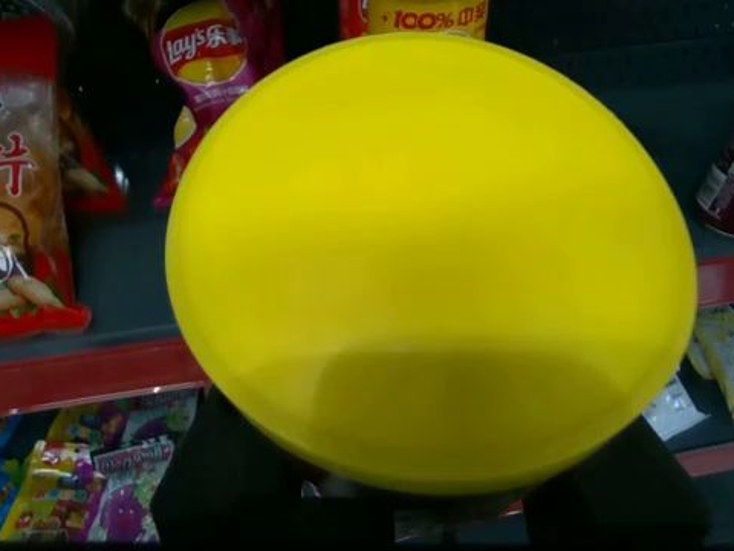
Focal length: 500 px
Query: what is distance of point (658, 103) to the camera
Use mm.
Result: I'd say 584 mm.
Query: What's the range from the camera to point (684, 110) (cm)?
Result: Somewhere near 57.1 cm.
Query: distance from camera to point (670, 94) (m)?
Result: 0.599 m or so.
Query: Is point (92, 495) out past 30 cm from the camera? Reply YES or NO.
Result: YES
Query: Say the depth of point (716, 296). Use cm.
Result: Roughly 39.0 cm from the viewpoint.
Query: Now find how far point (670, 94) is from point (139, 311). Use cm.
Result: I get 63.0 cm.
